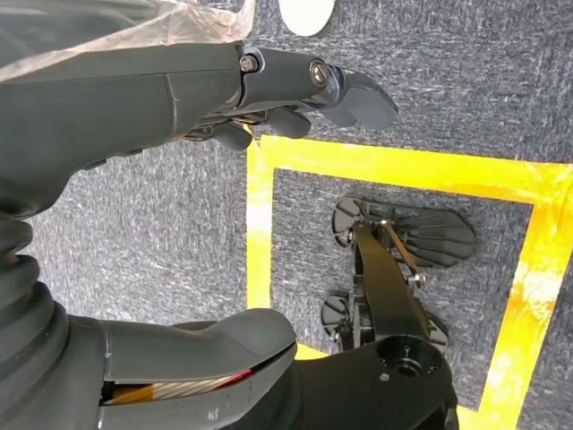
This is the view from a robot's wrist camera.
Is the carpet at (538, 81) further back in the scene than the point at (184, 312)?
No
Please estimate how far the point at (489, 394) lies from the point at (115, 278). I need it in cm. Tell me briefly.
Measured in 3D, the distance from the point at (489, 394) to the point at (115, 278) is 100.2 cm.
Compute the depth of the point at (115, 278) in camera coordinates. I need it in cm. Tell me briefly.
From the viewpoint of this photo, the point at (115, 278) is 114.9 cm away.
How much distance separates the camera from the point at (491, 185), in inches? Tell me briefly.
From the lens, the point at (491, 185) is about 23.2 in away.
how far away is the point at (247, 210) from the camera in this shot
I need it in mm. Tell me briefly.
From the viewpoint of this photo, the point at (247, 210) is 841 mm away.
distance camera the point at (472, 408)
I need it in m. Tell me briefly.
From the lens, the point at (472, 408) is about 0.703 m away.
